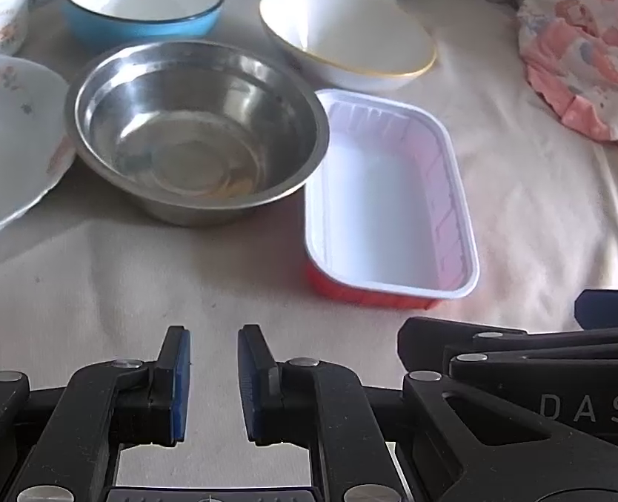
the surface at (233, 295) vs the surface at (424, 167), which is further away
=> surface at (424, 167)
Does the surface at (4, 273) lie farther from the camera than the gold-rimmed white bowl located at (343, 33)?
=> No
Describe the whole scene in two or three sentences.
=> Several open dishes, including a shiny metal bowl, a rectangular tray and some white and blue dishes, sit on a beige cloth surface. A crumpled pink and white patterned cloth lies at the upper right. Black gripper jaws reach in from the bottom of the view, with nothing held between them.
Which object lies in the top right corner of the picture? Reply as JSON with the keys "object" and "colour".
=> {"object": "crumpled patterned cloth", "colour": "pink and white"}
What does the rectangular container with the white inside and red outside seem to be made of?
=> It seems to be made of thin plastic.
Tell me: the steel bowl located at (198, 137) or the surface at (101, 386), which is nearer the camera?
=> surface at (101, 386)
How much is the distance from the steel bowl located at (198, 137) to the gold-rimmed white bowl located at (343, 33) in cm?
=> 18.8
